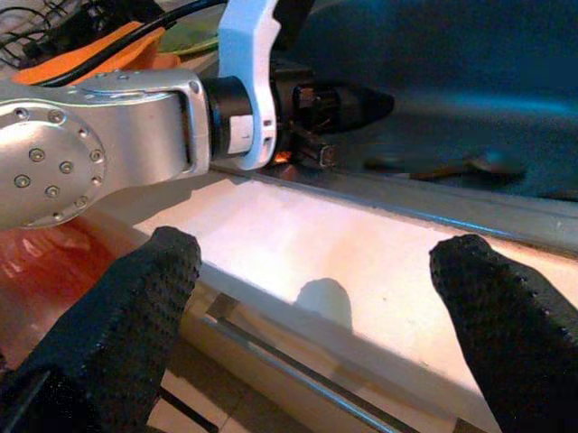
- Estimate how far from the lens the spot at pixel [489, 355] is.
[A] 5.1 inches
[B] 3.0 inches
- [B] 3.0 inches
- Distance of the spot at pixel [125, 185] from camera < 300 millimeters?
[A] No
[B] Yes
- [B] Yes
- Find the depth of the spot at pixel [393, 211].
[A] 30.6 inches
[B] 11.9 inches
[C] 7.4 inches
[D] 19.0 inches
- [C] 7.4 inches
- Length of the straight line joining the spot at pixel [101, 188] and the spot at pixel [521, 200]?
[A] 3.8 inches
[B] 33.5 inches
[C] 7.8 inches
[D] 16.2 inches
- [C] 7.8 inches
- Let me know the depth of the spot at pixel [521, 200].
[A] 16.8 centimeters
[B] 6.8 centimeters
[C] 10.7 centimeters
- [A] 16.8 centimeters
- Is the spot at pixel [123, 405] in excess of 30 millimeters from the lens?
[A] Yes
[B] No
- [A] Yes
